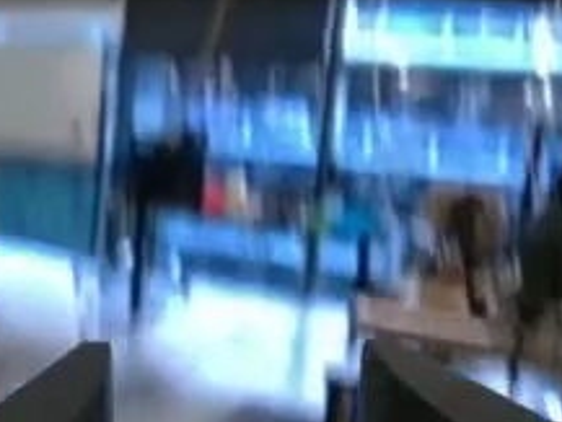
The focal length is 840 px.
Compute the depth of the spot at [138, 151] in camera coordinates.
[1] 6.59 meters [2] 3.54 meters
2
Let me know the depth of the spot at [45, 115].
[1] 3.60 meters [2] 2.42 meters
1
Next, the distance between the spot at [159, 112] and the spot at [138, 151].
[1] 0.27 meters [2] 0.19 meters
2
